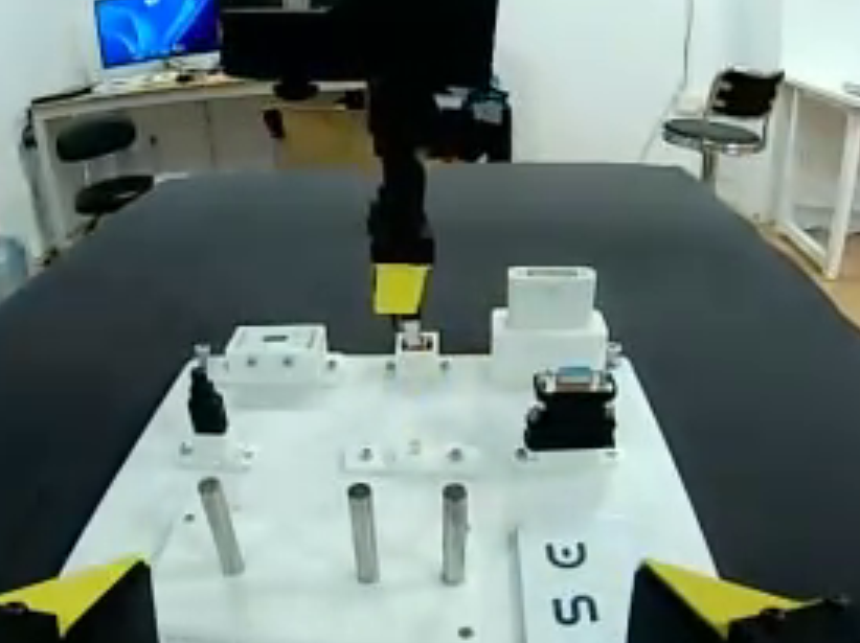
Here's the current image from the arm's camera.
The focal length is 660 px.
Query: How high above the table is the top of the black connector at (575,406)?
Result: It reaches 0.047 m.
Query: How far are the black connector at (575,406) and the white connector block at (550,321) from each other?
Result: It's about 0.073 m.
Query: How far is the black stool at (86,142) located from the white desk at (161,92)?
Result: Roughly 0.449 m.
